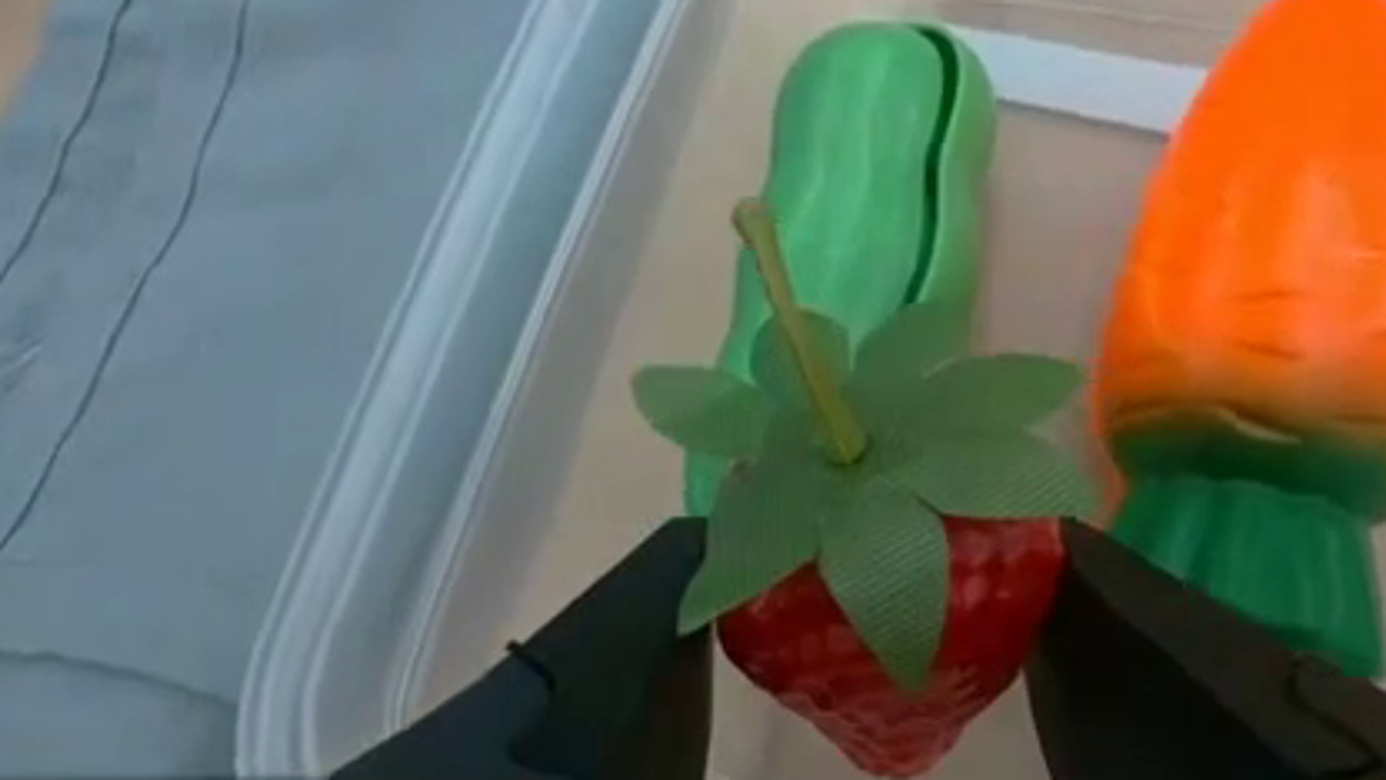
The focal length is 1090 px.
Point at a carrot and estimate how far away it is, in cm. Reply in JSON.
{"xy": [1277, 358], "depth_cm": 11.1}
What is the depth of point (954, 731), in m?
0.10
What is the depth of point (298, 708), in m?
0.15
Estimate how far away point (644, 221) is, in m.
0.18
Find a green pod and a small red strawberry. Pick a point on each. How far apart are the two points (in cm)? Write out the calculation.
Green pod: pixel (884, 98), depth ≈ 14.5 cm
Small red strawberry: pixel (884, 558), depth ≈ 8.3 cm
Difference across the image ≈ 5.2 cm
Depth difference = 14.5 − 8.3 = 6.2 cm
Total distance = √(difference across the image² + depth difference²) = √(5.2² + 6.2²) = 8.1 cm
